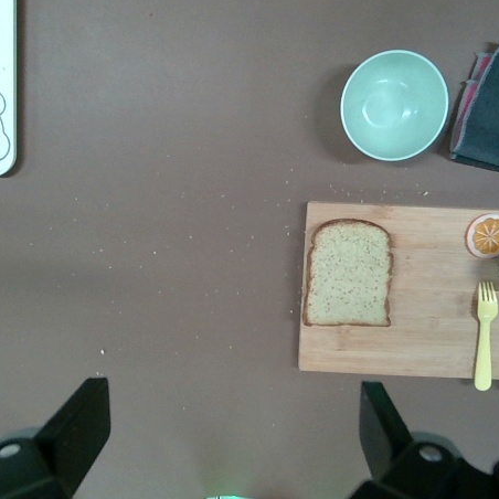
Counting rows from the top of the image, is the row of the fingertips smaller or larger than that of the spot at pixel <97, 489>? The row number is smaller for the fingertips.
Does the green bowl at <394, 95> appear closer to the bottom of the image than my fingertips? No.
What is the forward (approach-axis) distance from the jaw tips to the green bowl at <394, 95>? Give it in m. 0.367 meters along the approach axis.
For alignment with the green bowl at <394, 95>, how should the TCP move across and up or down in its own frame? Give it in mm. The gripper should go 167 millimeters right and 186 millimeters up.
